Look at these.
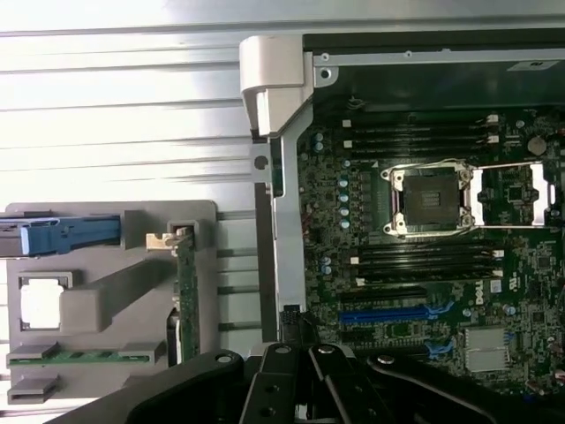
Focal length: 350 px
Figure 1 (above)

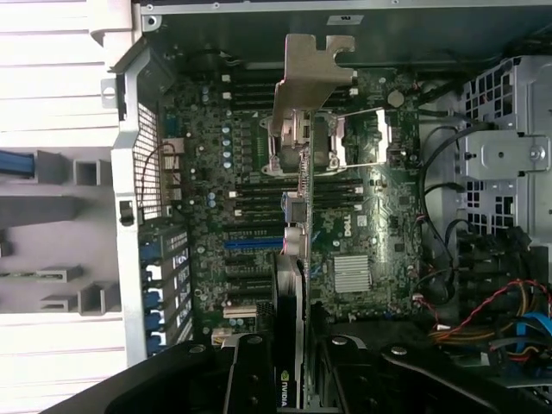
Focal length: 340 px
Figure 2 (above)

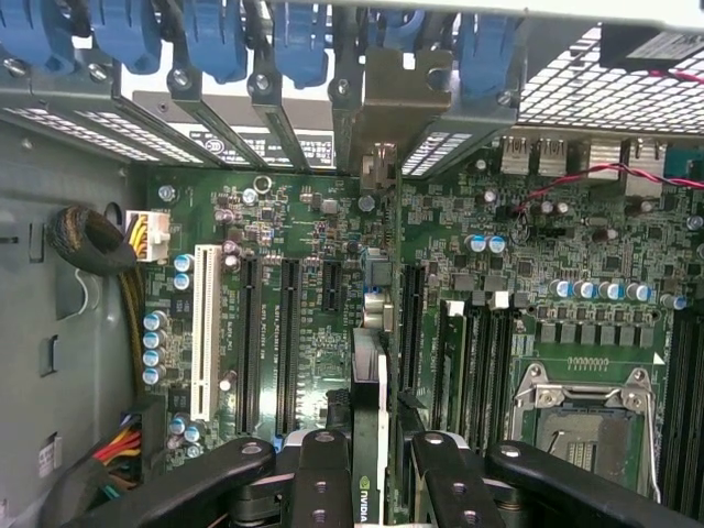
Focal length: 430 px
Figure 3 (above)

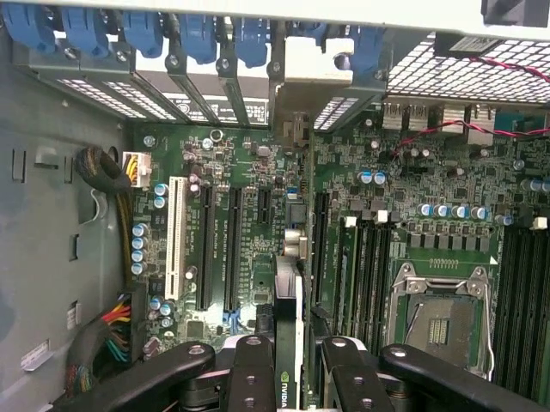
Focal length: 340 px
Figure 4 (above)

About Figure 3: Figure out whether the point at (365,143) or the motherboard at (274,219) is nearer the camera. the point at (365,143)
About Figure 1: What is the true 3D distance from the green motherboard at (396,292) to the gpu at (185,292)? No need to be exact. 21 cm
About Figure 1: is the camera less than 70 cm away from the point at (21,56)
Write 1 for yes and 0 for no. 1
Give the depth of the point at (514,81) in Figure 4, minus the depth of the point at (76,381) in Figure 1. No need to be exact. -19 cm
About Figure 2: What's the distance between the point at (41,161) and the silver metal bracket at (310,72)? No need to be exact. 39 cm
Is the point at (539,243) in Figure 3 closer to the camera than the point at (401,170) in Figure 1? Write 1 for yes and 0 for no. 1
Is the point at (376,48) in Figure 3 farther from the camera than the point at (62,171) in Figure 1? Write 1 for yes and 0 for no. 0
